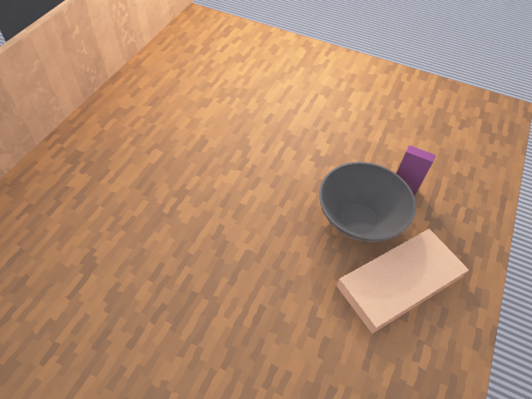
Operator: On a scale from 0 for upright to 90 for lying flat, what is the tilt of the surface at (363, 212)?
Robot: 90°
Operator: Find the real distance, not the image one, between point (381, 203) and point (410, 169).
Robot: 3.8 inches
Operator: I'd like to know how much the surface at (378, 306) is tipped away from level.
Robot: 0°
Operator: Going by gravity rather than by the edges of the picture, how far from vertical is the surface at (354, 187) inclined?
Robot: 42°
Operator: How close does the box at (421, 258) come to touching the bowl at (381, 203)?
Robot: 1.0 inches
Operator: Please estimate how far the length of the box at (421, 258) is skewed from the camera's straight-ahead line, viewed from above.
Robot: 55°
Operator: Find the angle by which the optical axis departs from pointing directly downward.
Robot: 36°
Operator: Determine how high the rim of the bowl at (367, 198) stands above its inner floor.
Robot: 3.1 inches
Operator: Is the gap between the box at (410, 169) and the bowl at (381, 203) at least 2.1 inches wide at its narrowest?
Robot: No
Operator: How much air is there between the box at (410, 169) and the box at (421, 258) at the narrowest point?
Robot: 4.4 inches
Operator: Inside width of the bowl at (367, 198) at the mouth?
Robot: 7.6 inches
